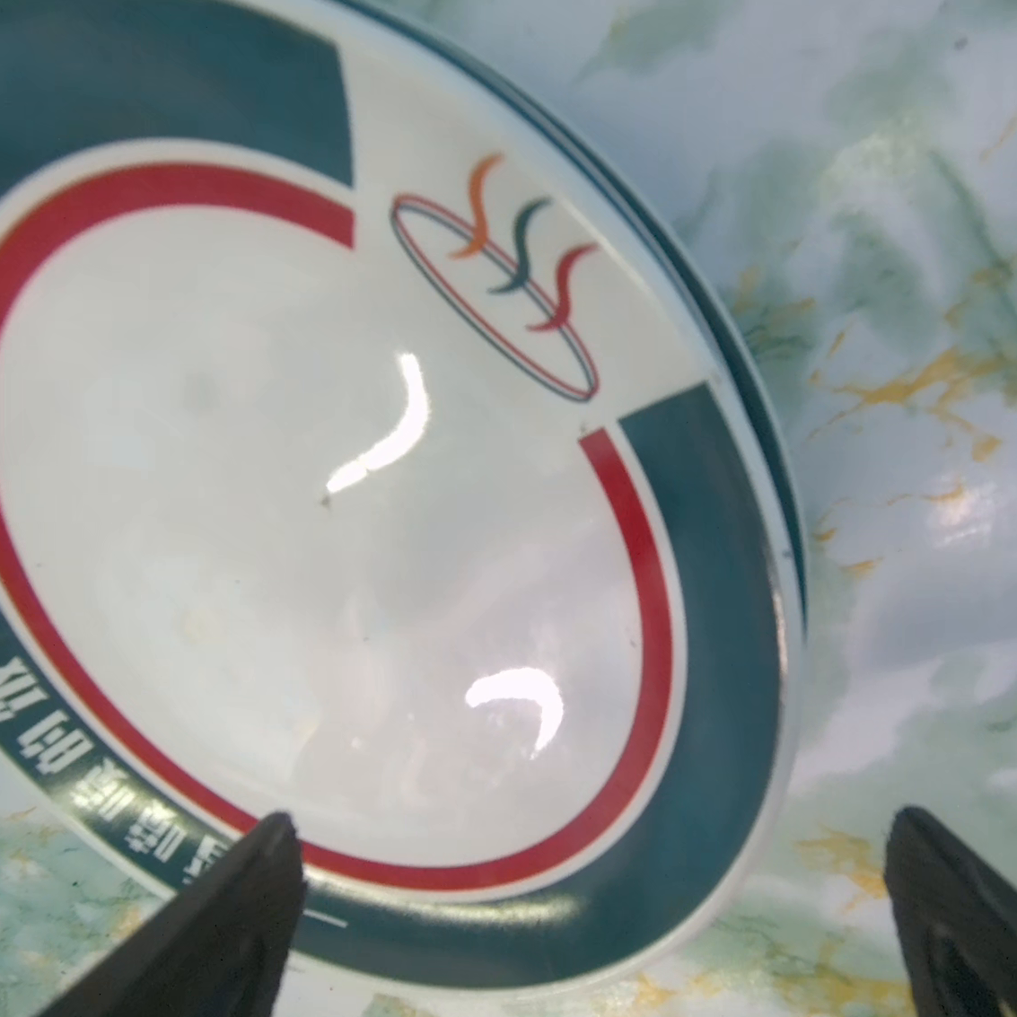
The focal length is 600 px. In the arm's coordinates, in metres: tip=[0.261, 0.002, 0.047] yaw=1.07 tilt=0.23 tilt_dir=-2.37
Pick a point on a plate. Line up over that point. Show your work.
Plate: pixel (288, 536)
Spot straight below the gripper: (607, 749)
Offset right in the image ~ -0.062 m
Offset up in the image ~ 0.034 m
Image right, in the arm's axes = (cos(yaw), sin(yaw)) = (cos(1.07), sin(1.07)) = (0.480, 0.877)
Image up, in the arm's axes = (-sin(yaw), cos(yaw)) = (-0.877, 0.480)
Move = offset right * image right + offset up * image up = -0.062 * (0.480, 0.877) + 0.034 * (-0.877, 0.480) = (-0.060, -0.038) m
Target = tip + move = (0.261, 0.002) + (-0.060, -0.038) = (0.201, -0.036) m
Distance to move = sqrt((-0.060)**2 + (-0.038)**2) = 0.071 m
Lined up already (within 0.02 m)? 0.071 >= 0.02, so no
